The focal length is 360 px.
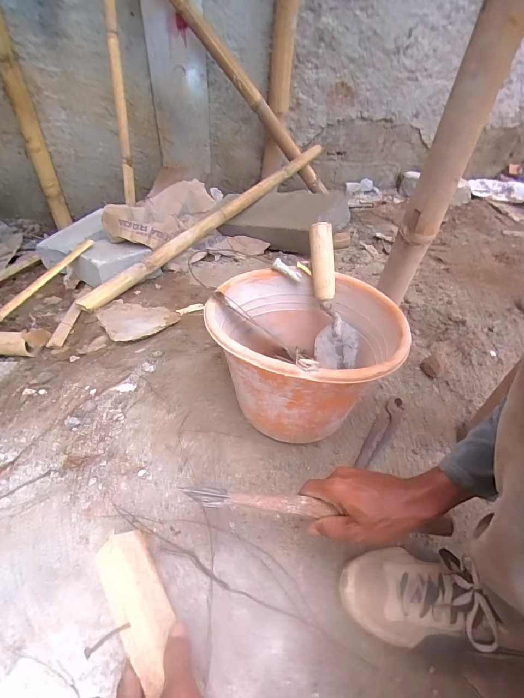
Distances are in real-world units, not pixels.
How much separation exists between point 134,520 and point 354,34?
1.851 m

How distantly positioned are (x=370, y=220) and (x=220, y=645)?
5.540ft

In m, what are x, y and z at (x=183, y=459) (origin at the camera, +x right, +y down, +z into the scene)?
(-0.118, 0.166, 0.539)

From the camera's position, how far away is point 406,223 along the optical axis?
69.8 cm

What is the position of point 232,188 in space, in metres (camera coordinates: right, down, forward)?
(-0.153, -0.837, 1.875)

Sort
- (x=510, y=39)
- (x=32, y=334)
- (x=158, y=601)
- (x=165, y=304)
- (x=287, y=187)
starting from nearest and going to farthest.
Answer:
(x=158, y=601) → (x=510, y=39) → (x=32, y=334) → (x=165, y=304) → (x=287, y=187)

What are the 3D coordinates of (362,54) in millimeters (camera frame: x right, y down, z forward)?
(414, -1220, 1484)

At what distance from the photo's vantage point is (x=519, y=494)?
239mm

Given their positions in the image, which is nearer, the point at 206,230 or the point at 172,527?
the point at 172,527

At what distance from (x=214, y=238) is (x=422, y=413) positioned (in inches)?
39.75

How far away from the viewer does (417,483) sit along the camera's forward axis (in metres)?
0.399

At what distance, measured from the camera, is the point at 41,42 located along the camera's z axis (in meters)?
1.402

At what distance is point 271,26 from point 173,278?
107.3 cm

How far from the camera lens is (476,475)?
366 millimetres

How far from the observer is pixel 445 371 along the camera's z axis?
70.5cm

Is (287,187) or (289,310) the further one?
(287,187)

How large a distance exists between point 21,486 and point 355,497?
49.5 centimetres

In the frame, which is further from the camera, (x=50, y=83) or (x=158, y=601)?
(x=50, y=83)

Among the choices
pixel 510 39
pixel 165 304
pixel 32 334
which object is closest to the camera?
pixel 510 39

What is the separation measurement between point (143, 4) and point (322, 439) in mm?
1766

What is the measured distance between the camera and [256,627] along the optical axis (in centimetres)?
40.6

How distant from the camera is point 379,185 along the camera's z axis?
6.286ft

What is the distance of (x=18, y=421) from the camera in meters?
0.669
